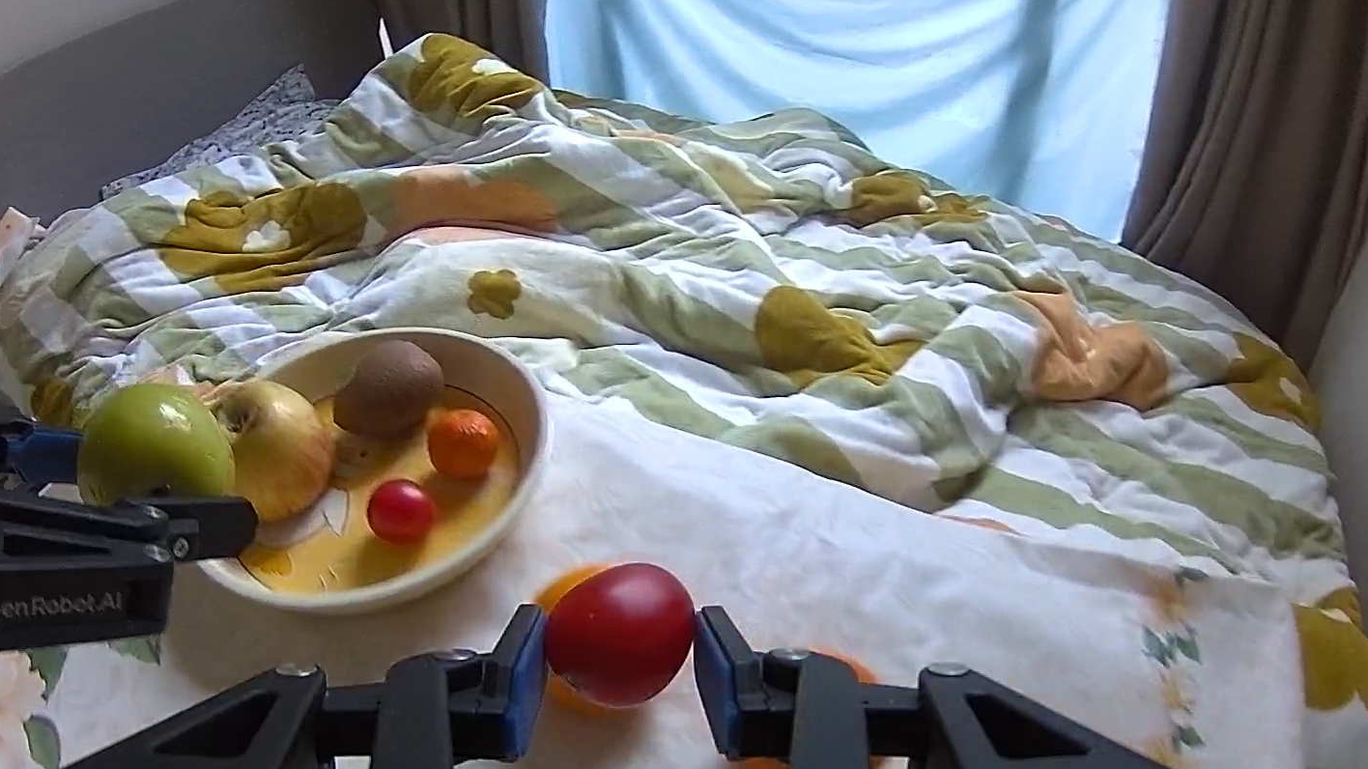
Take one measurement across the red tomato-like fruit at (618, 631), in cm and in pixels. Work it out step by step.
Physical span: about 2.8 cm
Edge pixels: (610, 566), (629, 708)
Apparent span = sqrt((629 - 610)^2 + (708 - 566)^2) = 143 px
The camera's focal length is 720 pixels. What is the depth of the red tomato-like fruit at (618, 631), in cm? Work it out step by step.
Depth = focal length * physical span / apparent span = 720 * 2.8 / 143 = 14.1 cm
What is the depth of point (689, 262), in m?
0.829
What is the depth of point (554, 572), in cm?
32.1
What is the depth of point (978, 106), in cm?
116.0
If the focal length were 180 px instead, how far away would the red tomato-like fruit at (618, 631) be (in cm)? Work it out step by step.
Depth = focal length * physical span / apparent span = 180 * 2.8 / 143 = 3.5 cm
